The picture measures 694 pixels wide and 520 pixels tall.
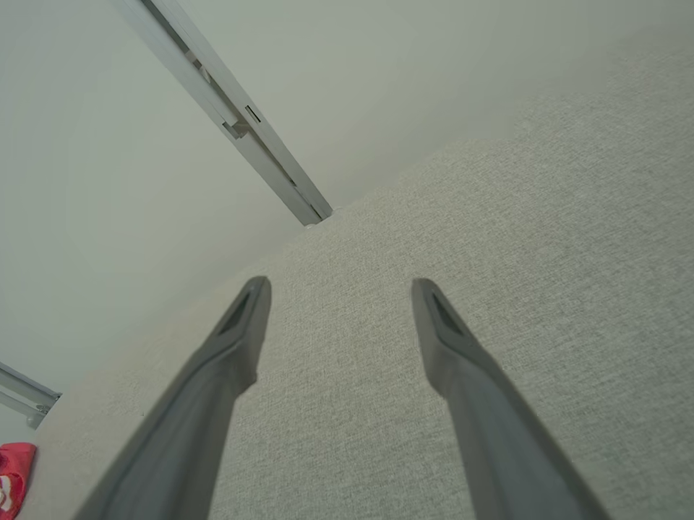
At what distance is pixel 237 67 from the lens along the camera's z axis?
1.872 ft

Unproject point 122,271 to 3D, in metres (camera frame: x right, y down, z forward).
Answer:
(-0.503, 0.027, 0.775)

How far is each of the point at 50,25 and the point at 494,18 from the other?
2.264 ft

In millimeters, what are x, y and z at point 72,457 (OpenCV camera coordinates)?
(-306, 222, 376)

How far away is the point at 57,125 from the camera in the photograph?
1.940 feet

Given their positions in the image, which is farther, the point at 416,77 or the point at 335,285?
the point at 416,77

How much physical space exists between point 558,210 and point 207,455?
9.82 inches

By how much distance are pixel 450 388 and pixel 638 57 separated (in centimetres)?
39.2

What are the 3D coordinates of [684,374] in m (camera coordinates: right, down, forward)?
(0.139, 0.047, 0.149)

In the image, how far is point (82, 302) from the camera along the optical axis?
2.659ft

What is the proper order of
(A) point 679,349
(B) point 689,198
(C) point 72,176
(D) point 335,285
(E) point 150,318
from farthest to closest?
(E) point 150,318
(C) point 72,176
(D) point 335,285
(B) point 689,198
(A) point 679,349

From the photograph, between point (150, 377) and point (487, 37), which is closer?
point (150, 377)

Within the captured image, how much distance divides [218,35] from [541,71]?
1.741ft

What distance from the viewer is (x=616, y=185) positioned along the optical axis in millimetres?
229

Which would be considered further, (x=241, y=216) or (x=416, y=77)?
(x=241, y=216)

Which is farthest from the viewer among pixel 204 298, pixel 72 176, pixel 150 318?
pixel 150 318

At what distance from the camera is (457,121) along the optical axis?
64.7 cm

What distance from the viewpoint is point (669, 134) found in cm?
23.4

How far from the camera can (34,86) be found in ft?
1.815

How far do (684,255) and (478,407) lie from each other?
0.593 ft

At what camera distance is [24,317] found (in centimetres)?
81.9

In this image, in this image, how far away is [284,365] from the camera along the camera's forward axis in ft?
0.908

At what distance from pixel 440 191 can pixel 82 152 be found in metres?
0.654
